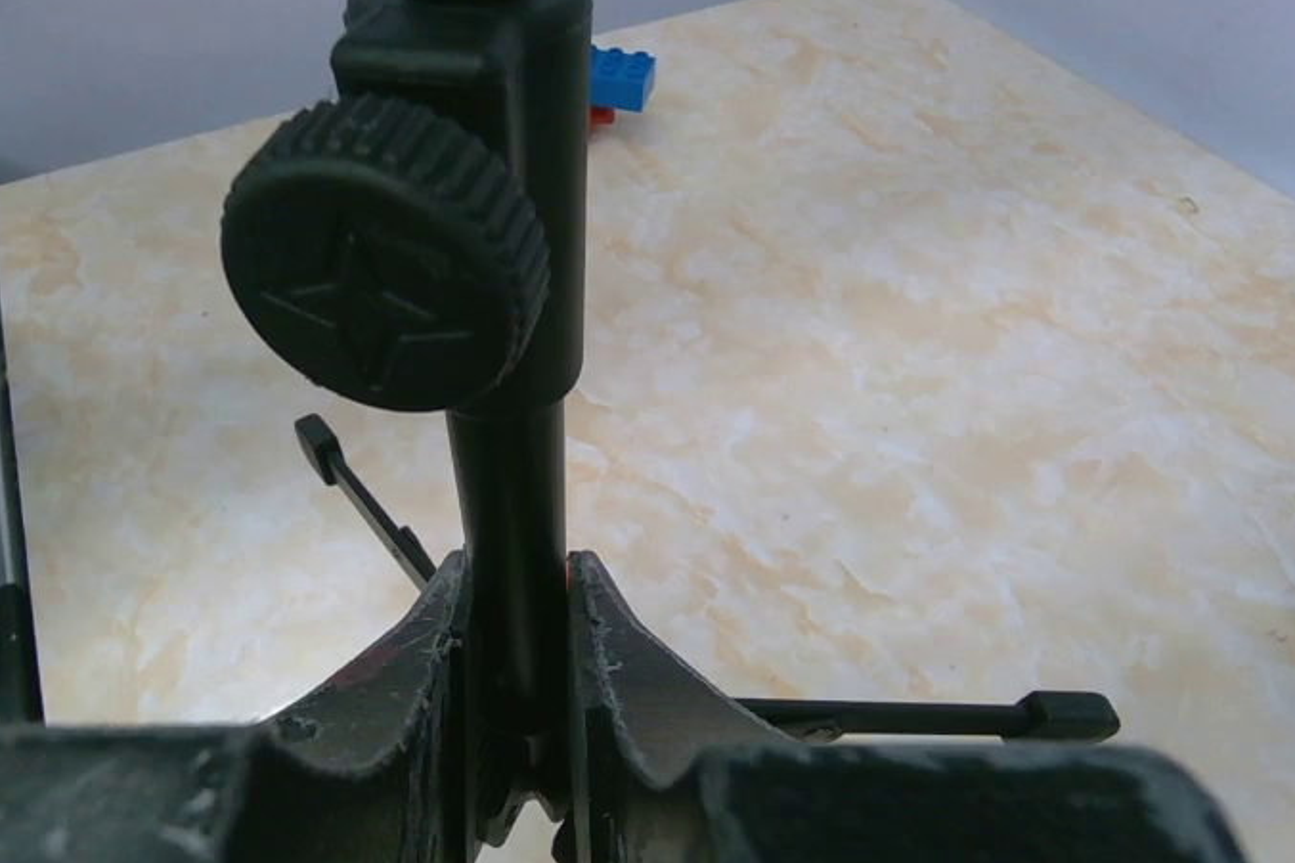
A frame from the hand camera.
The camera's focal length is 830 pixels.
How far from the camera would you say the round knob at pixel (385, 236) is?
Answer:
71 mm
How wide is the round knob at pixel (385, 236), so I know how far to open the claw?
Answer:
28 mm
